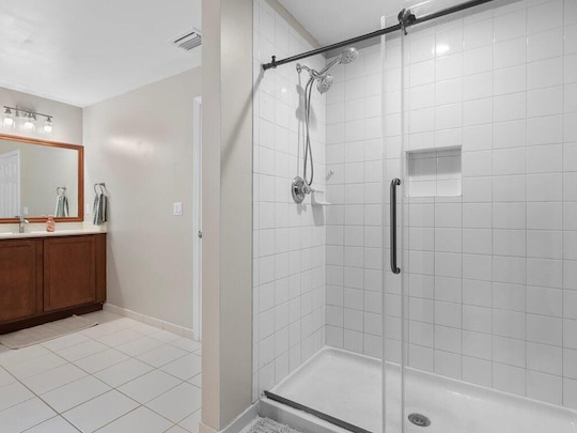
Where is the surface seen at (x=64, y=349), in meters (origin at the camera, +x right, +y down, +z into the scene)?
(-1.86, 1.10, 2.64)

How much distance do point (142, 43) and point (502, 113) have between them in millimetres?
2539

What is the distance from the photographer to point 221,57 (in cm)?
155

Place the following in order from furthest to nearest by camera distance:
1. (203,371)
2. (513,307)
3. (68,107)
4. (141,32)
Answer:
(68,107), (141,32), (513,307), (203,371)

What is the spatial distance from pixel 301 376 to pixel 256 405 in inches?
16.7

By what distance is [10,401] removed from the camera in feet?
6.16

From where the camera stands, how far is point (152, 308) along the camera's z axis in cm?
321

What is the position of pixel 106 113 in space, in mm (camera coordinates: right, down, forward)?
(-2048, -1150, 3600)

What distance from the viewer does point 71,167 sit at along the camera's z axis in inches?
148

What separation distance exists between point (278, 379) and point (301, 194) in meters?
1.17

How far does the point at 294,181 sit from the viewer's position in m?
2.15

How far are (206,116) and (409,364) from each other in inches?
77.8

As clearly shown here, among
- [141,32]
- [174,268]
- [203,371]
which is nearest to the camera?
[203,371]

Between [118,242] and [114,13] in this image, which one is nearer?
[114,13]

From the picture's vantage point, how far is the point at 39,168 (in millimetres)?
3484

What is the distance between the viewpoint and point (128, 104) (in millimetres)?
3402

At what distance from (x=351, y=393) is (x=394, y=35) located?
207cm

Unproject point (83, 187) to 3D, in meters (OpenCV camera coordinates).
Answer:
(-2.47, -0.35, 3.85)

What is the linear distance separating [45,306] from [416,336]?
340 cm

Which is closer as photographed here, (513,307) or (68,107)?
(513,307)

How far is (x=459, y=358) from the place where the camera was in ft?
6.74

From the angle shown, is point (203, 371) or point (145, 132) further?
point (145, 132)

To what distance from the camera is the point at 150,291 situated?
10.6 ft
